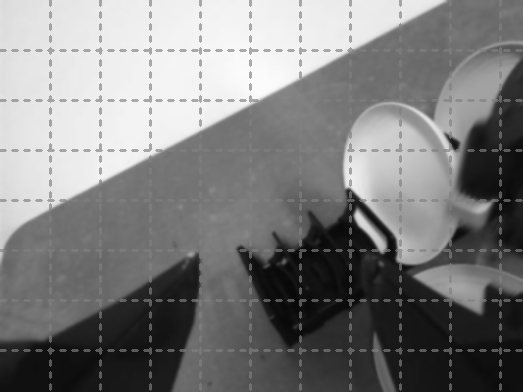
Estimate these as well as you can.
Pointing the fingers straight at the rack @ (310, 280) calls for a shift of 3.9 cm to the right and 23.4 cm down.
